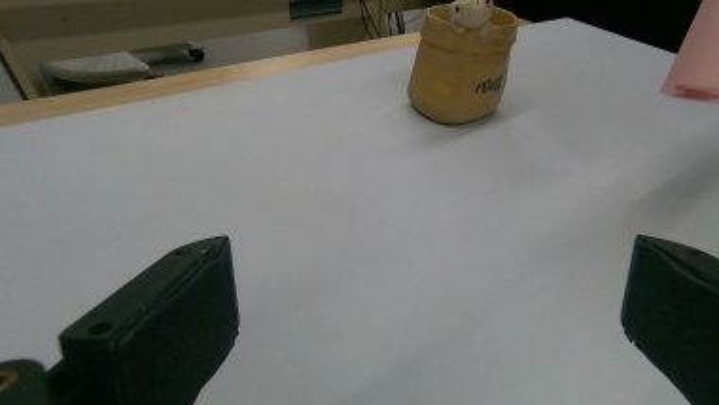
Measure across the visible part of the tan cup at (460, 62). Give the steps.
True span ≈ 7.6 cm
Edges: (416, 52), (506, 73)
Span in pixels = √((506 - 416)² + (73 - 52)²) = 92 px
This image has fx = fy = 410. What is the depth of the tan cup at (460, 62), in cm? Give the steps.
Depth = focal length × true span / span in pixels = 410 × 7.6 / 92 = 33.9 cm
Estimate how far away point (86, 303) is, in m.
0.192
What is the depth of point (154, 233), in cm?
23.0
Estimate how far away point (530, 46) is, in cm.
52.0
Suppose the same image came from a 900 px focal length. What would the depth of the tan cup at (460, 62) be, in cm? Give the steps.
Depth = focal length × true span / span in pixels = 900 × 7.6 / 92 = 74.3 cm
